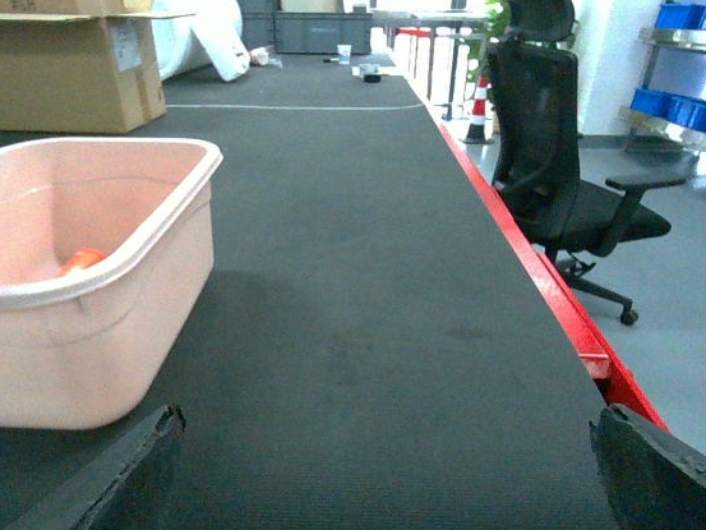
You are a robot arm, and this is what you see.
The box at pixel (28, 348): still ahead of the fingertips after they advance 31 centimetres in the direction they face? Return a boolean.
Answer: False
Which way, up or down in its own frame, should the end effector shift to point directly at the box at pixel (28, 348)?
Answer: Down.
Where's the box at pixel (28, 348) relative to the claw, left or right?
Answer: Left.
